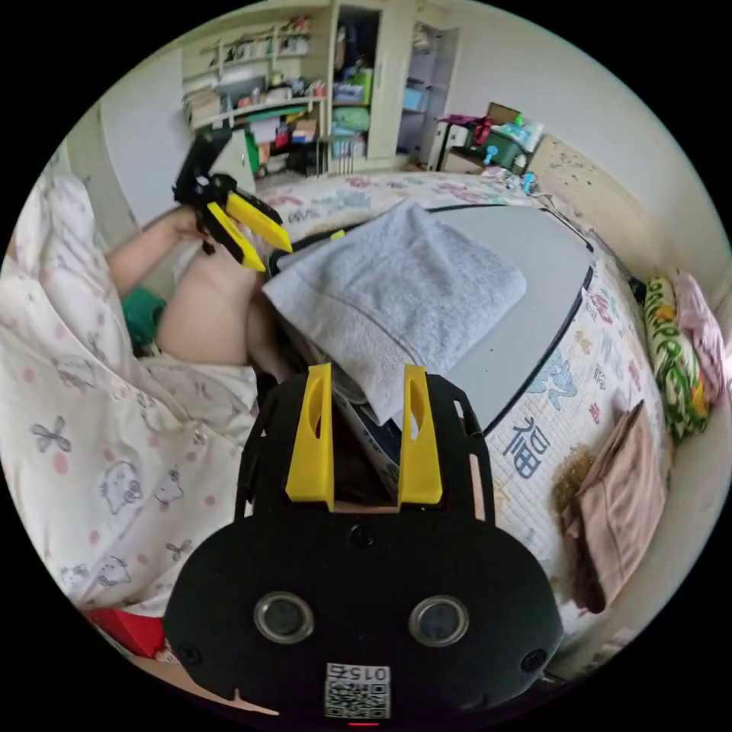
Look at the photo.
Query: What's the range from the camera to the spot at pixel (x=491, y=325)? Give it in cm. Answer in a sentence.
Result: The camera is separated from the spot at pixel (x=491, y=325) by 32.8 centimetres.
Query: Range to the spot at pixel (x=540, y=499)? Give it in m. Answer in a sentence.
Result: From the lens, the spot at pixel (x=540, y=499) is about 0.233 metres away.
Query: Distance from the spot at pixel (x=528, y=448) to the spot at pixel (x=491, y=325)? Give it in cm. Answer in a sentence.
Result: distance from the spot at pixel (x=491, y=325) to the spot at pixel (x=528, y=448) is roughly 21.2 centimetres
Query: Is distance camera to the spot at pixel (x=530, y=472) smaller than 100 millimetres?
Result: no
